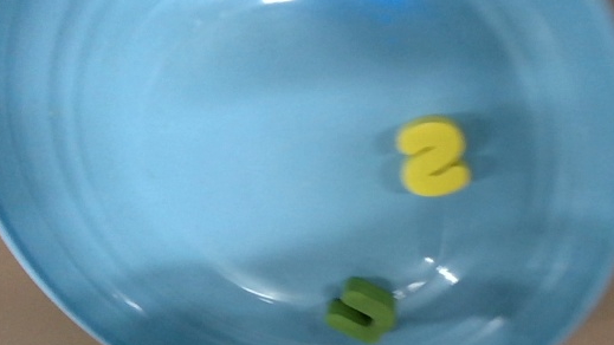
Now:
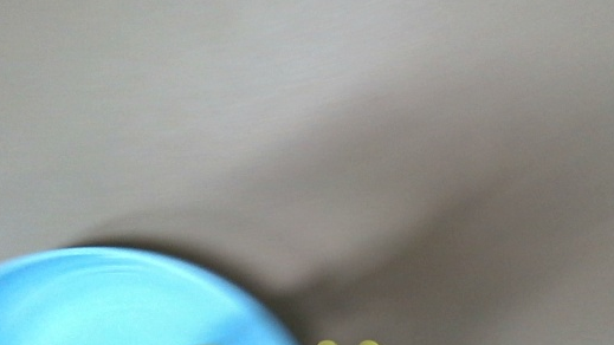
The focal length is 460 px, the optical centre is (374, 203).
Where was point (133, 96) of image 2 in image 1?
out of view
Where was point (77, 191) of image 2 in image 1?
out of view
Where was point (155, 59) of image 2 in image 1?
out of view
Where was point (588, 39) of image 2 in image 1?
out of view
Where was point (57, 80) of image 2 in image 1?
out of view
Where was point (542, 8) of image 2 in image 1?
out of view
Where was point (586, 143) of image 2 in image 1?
out of view
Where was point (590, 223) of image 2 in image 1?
out of view
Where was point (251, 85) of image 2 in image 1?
out of view
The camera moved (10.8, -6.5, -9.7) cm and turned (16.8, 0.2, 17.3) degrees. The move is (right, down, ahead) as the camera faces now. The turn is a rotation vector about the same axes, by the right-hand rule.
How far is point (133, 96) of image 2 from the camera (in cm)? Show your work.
In image 1: out of view, so can't triangulate
Depth: about 21.6 cm
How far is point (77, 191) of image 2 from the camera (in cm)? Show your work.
In image 1: out of view, so can't triangulate
Depth: about 22.5 cm
